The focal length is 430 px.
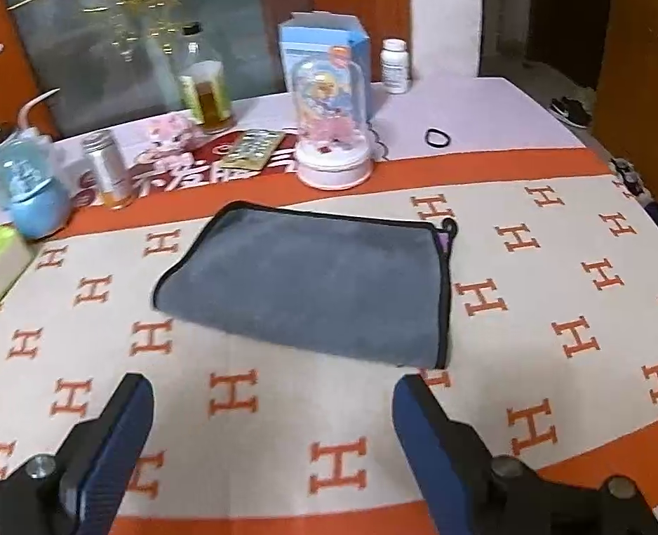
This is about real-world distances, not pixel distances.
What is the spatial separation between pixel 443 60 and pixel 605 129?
5.620 ft

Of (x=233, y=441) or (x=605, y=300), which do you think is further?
(x=605, y=300)

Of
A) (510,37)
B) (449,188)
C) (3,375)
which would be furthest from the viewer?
(510,37)

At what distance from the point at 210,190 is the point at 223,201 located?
0.121 ft

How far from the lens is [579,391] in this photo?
13.91 inches

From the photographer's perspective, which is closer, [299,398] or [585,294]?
[299,398]

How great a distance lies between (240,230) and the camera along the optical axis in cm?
51.2

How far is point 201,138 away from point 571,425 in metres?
0.658

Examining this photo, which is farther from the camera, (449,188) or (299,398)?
(449,188)

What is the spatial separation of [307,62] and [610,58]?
2.011 metres

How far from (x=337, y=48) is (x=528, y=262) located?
1.302 ft

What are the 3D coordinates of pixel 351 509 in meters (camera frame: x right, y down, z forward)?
(0.023, 0.189, 0.300)

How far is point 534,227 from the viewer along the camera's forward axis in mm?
507

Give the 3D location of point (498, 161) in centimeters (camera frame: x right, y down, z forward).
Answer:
(26.2, -16.0, 61.0)

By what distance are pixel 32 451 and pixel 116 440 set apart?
0.362 m

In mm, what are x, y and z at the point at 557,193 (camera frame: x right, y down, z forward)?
(333, -104, 554)

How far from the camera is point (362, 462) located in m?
0.328

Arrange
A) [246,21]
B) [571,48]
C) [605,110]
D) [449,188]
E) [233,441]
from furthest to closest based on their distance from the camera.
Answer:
[571,48] → [605,110] → [246,21] → [449,188] → [233,441]

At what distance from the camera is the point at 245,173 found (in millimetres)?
617

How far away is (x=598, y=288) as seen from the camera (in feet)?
1.428

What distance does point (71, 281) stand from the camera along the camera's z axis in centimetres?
48.3

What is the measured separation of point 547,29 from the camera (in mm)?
2599

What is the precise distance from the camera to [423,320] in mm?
414
